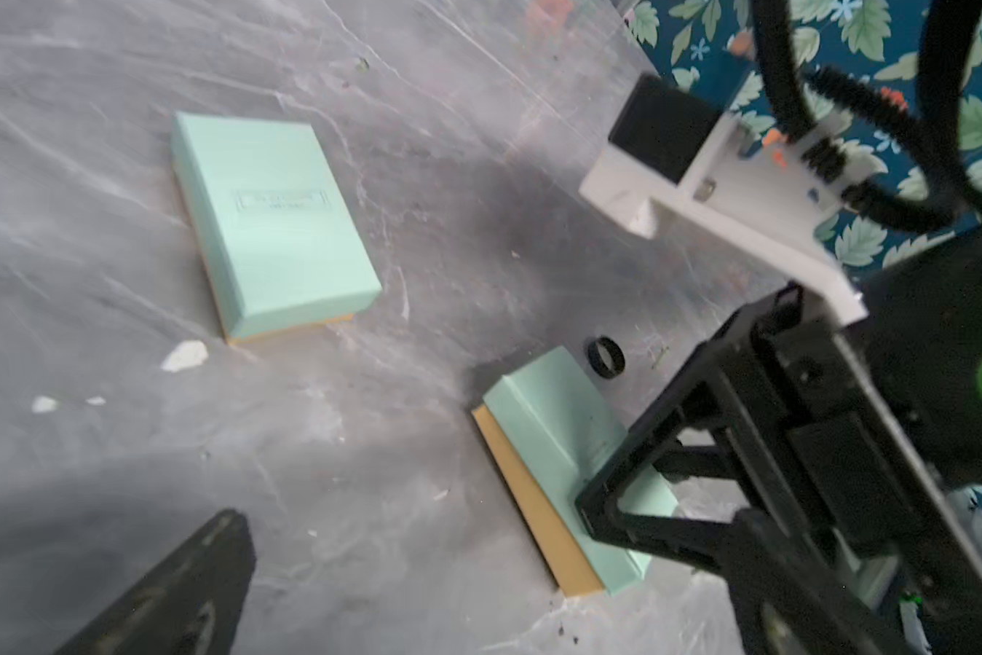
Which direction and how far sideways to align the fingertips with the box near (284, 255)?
7.2 centimeters left.
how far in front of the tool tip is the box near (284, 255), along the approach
8.6 centimeters.
